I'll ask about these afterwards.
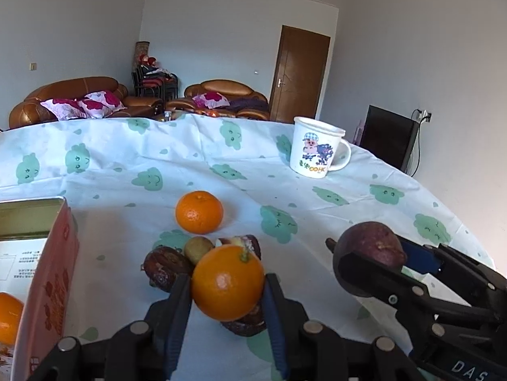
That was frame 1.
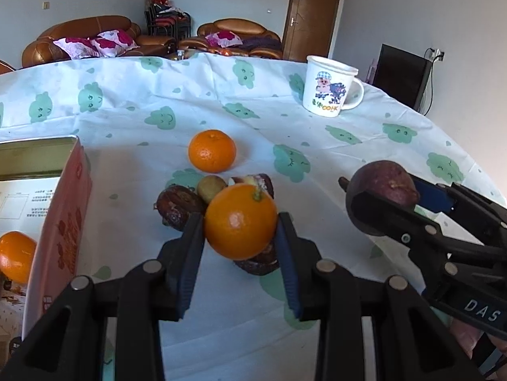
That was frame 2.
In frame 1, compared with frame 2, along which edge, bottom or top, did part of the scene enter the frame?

top

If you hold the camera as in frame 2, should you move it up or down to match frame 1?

up

